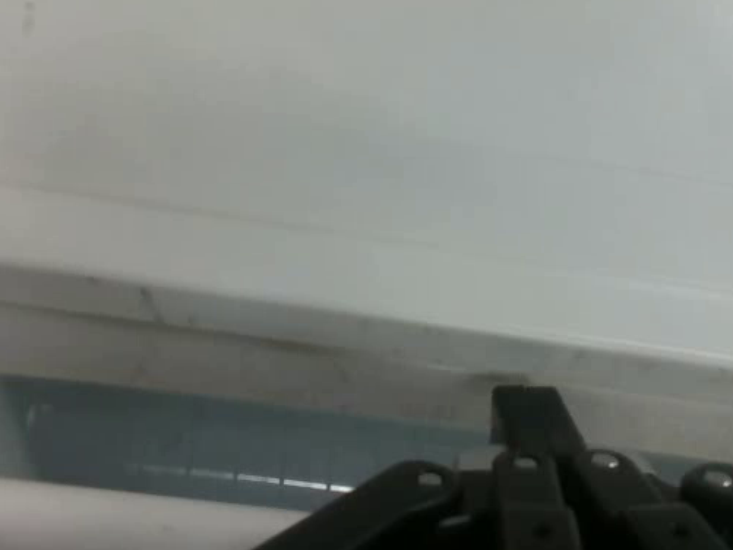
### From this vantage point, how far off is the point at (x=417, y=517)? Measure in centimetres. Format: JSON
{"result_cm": 12.2}

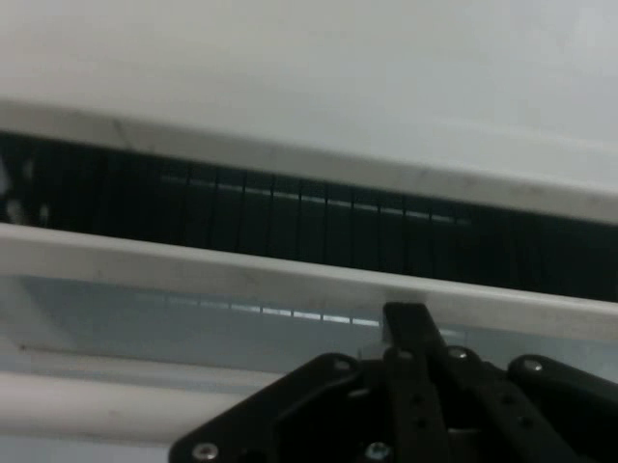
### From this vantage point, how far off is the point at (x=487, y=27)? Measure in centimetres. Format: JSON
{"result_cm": 23.2}

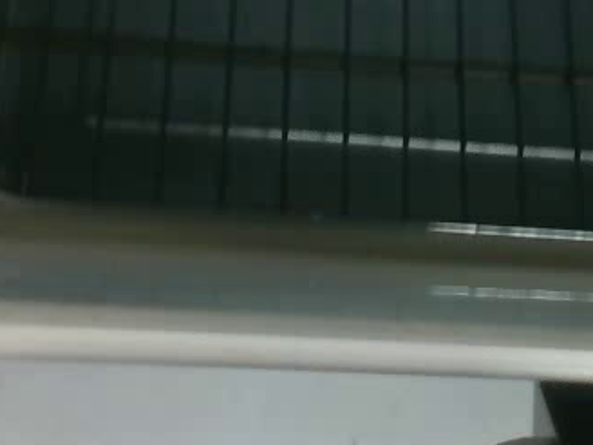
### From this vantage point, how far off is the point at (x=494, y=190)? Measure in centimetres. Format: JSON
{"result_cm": 43.6}

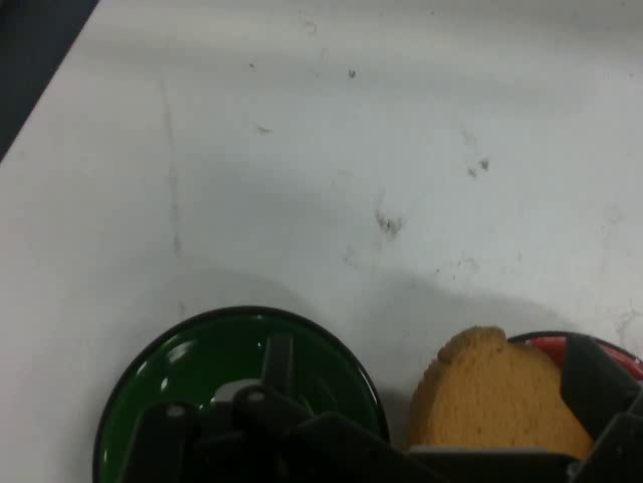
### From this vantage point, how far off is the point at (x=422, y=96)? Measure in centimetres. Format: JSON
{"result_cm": 44.4}

